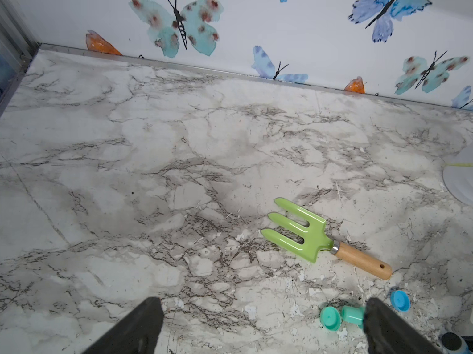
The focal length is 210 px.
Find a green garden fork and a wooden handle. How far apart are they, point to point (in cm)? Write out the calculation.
Green garden fork: pixel (317, 243), depth ≈ 31.2 cm
Wooden handle: pixel (348, 253), depth ≈ 29.7 cm
Gap in the image plane ≈ 4.1 cm
Depth gap = 31.2 - 29.7 = 1.5 cm
Straight-line distance = √(gap in the image plane² + depth gap²) = √(4.1² + 1.5²) = 4.4 cm
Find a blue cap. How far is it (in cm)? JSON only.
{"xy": [400, 299], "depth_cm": 30.6}
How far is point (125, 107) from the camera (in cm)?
34.5
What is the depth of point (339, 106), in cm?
45.5
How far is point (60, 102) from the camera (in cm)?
32.6
